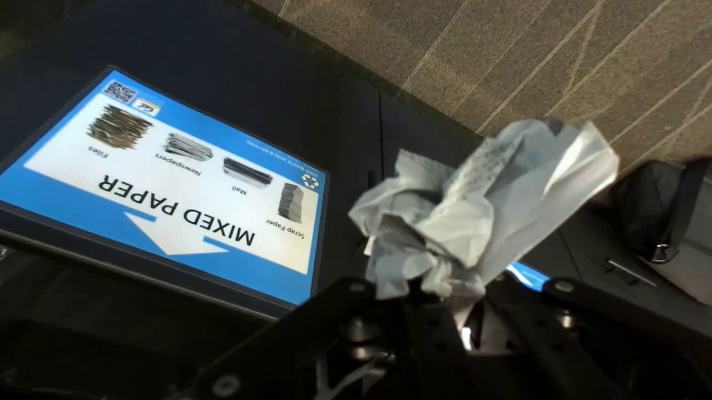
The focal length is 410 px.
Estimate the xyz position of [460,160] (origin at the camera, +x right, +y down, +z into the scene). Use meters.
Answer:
(0.214, -0.086, 0.844)

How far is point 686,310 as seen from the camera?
0.965m

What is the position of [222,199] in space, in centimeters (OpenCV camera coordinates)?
(-14.5, -0.3, 43.7)

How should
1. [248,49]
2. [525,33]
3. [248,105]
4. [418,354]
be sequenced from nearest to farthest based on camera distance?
[418,354] < [248,105] < [248,49] < [525,33]

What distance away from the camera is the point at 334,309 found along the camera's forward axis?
109 mm

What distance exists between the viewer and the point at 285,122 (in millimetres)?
594

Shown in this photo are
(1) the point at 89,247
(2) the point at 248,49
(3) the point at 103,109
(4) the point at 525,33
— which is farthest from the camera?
(4) the point at 525,33

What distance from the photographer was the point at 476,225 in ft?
0.397

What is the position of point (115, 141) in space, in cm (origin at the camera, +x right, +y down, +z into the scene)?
(-24.4, -6.1, 41.1)

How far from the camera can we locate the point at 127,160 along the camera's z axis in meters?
0.404

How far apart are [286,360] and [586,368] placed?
6.2 cm

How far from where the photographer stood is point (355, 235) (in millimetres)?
513

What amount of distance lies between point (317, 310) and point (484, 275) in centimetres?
5.1

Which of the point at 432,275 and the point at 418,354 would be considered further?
the point at 432,275

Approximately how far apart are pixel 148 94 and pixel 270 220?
0.210 meters

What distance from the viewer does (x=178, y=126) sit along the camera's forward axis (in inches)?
18.53

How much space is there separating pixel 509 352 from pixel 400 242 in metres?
0.045

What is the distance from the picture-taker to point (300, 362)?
92mm

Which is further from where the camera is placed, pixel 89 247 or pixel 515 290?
pixel 89 247

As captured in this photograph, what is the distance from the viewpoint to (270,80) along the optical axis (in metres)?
0.648

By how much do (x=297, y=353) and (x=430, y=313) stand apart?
0.109 feet

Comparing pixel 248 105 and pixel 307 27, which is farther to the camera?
pixel 307 27

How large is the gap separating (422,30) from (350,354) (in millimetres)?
864
